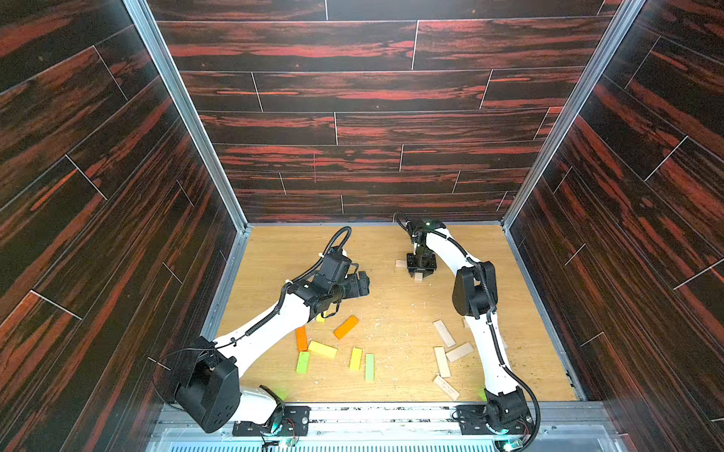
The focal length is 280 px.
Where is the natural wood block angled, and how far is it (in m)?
(453, 353), 0.859 m
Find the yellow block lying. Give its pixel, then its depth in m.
(320, 348), 0.874 m
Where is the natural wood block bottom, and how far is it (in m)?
(439, 380), 0.806 m
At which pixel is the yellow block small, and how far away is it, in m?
(356, 357), 0.848 m
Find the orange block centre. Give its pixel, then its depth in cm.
(345, 326), 92.4 cm
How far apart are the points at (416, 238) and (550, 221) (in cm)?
51.0
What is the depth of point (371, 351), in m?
0.87
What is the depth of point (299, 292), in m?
0.59
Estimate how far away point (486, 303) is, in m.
0.68
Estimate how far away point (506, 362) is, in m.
0.67
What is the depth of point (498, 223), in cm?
124.7
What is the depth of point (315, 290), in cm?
59.9
